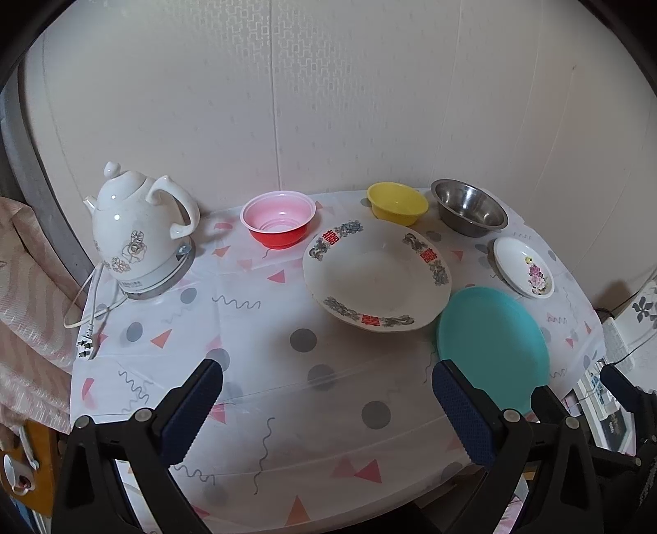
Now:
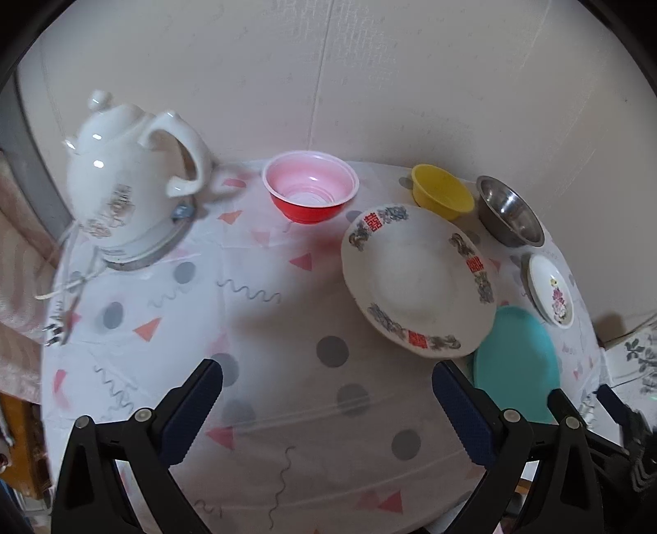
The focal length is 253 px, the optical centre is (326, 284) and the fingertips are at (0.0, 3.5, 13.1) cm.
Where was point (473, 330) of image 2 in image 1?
[428, 308]
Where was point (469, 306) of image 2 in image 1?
[424, 290]
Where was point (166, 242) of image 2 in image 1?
[172, 274]
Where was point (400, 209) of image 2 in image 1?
[354, 223]
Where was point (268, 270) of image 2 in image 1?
[251, 287]
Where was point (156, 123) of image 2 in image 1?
[156, 184]
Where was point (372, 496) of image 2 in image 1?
[347, 464]
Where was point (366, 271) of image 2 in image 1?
[326, 275]
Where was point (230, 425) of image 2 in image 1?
[223, 402]
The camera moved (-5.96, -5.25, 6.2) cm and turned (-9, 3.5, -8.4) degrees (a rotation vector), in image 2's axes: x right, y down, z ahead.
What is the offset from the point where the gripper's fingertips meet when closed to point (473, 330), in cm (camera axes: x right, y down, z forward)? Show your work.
Match in image 1: (428, 308)
Lens distortion: too large to triangulate
Depth by eye ≈ 25.4 cm
Right of the camera ≈ 17.0 cm
Down from the camera ≈ 5.3 cm
From the fingertips = (right, down, depth) - fingertips = (17.0, 5.3, 25.4) - (0.0, 3.5, 13.1) = (17.0, 1.8, 12.3) cm
Between the fingers? no
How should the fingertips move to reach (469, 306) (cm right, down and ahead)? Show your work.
Match in image 1: (424, 290)
Lens distortion: too large to triangulate
Depth by eye ≈ 27.9 cm
Right of the camera ≈ 17.9 cm
Down from the camera ≈ 2.8 cm
From the fingertips = (right, down, depth) - fingertips = (17.9, 2.8, 27.9) - (0.0, 3.5, 13.1) = (17.9, -0.7, 14.8) cm
Between the fingers? no
